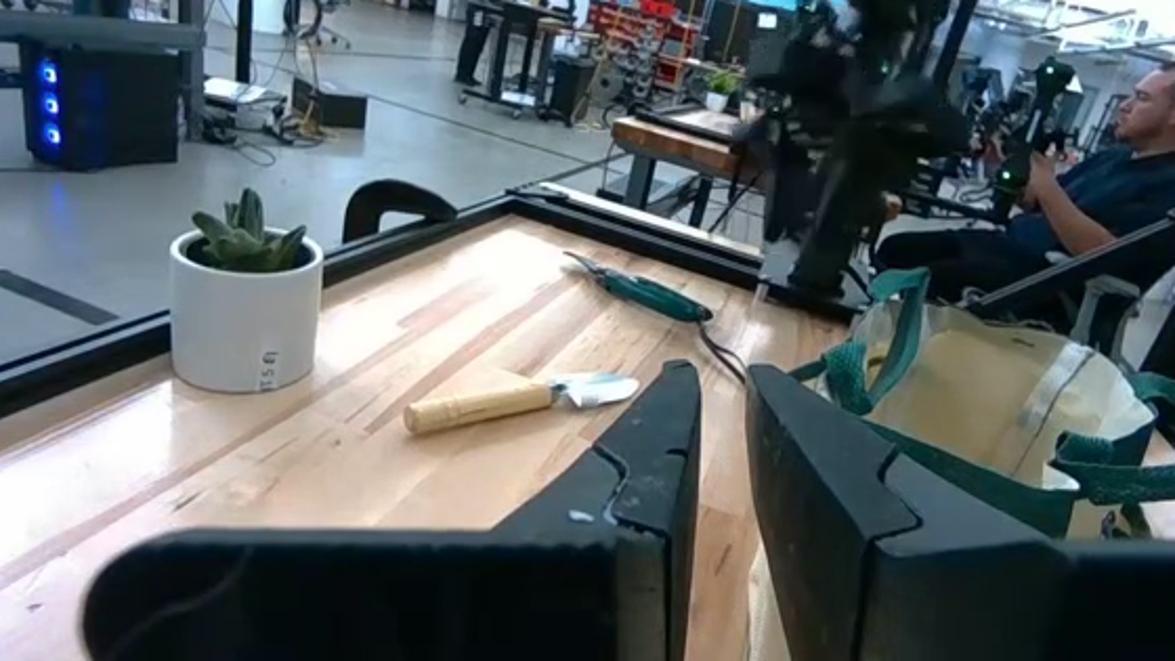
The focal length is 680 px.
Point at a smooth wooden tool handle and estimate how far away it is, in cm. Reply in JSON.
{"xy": [458, 410], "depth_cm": 40.2}
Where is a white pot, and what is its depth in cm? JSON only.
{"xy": [242, 313], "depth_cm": 37.7}
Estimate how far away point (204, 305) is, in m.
0.373
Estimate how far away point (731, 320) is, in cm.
71.6
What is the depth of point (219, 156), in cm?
387.7
